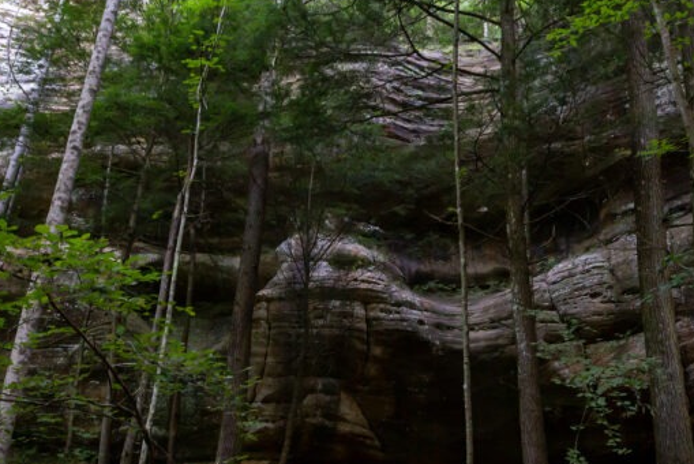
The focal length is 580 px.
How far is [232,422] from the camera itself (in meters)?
10.7

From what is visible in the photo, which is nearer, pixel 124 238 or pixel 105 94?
pixel 105 94

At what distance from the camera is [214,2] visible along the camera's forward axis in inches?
456

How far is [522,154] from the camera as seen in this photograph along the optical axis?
839 cm

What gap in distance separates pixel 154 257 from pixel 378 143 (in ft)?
19.0

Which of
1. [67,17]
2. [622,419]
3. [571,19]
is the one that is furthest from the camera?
[67,17]

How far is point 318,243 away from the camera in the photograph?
45.1 feet

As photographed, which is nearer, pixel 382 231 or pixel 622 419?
pixel 622 419

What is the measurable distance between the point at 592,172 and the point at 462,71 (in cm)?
523

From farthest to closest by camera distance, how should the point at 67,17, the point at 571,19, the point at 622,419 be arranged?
the point at 67,17, the point at 622,419, the point at 571,19

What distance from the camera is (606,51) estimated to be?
352 inches

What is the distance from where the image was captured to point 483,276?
14862 mm

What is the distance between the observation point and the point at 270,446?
1264 cm

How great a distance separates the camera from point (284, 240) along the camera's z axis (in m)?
14.6

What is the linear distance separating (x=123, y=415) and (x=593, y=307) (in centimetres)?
1000

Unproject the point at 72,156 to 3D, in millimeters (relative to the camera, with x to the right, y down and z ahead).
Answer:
(-3702, -945, 8766)

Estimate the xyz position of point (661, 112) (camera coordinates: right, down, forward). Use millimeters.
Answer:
(6662, -2463, 11937)

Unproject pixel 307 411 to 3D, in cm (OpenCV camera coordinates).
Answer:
(-84, 405, 1266)

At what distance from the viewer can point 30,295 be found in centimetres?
359

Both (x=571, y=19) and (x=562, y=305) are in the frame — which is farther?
(x=562, y=305)

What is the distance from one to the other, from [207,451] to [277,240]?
5.40m

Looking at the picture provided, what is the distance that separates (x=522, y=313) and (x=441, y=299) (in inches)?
236

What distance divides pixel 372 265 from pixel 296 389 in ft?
10.9
